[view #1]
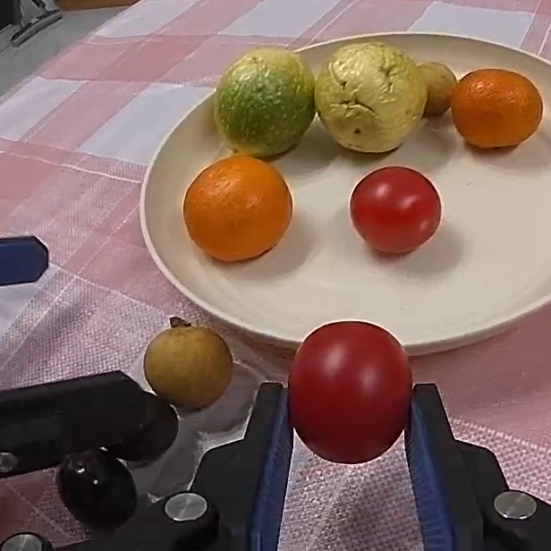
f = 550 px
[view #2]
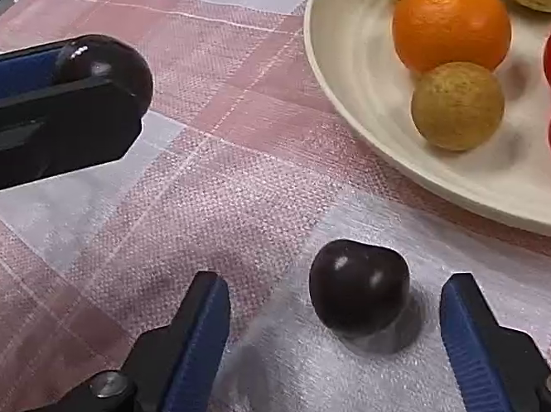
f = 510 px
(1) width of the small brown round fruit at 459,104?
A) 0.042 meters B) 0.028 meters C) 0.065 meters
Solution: B) 0.028 meters
